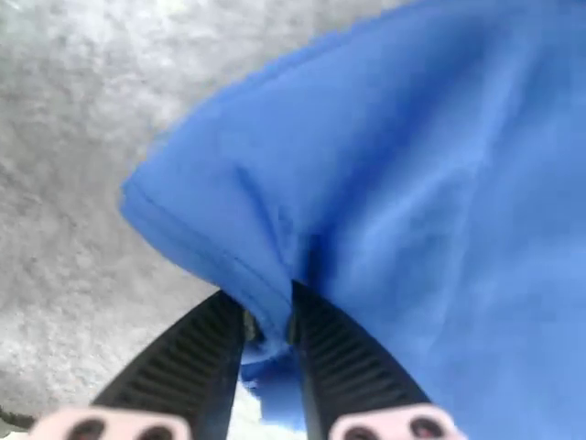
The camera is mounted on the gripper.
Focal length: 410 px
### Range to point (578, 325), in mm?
Around 136 millimetres

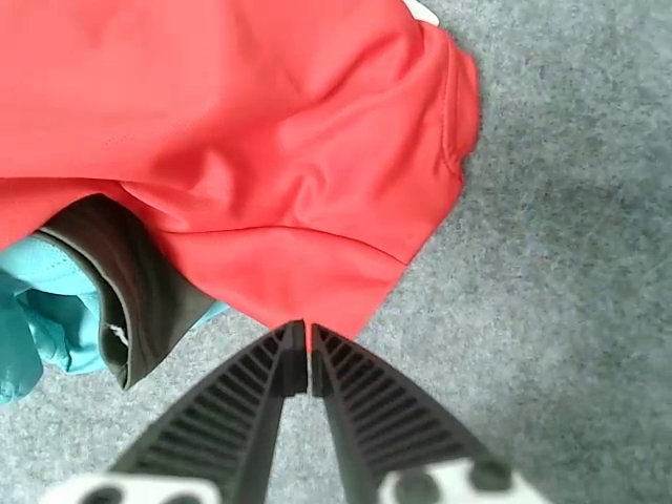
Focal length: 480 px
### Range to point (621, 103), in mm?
Around 219 millimetres

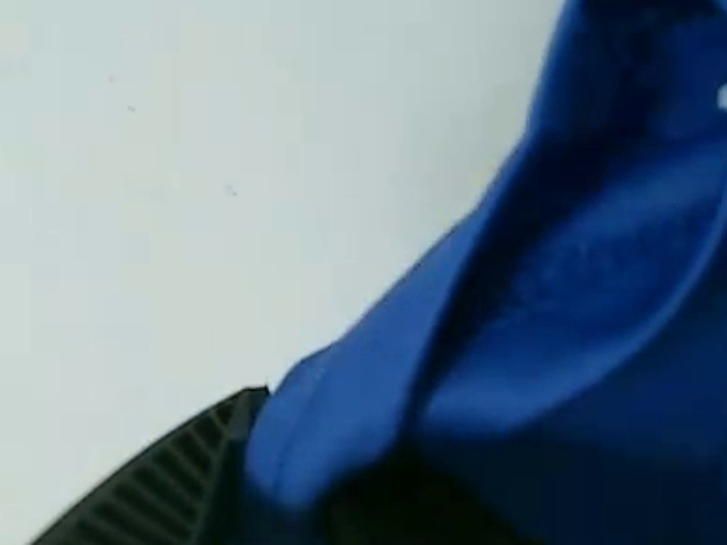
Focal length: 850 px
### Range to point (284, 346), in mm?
Around 355 millimetres

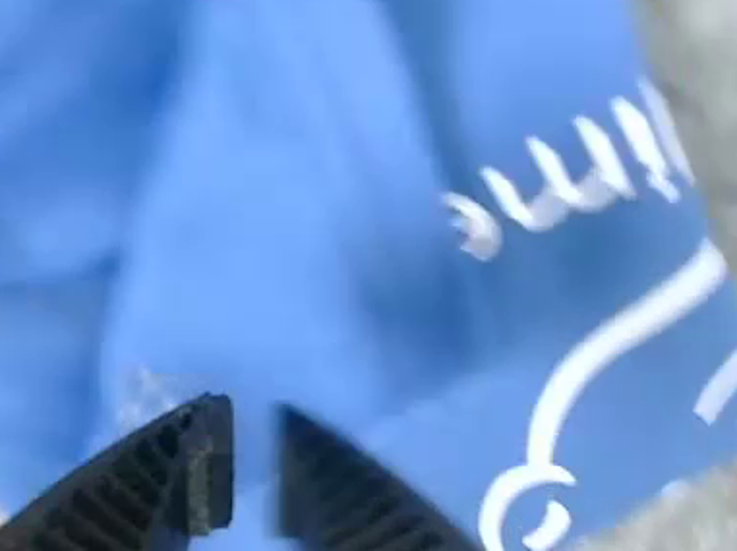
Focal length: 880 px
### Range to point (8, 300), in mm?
Around 171 millimetres

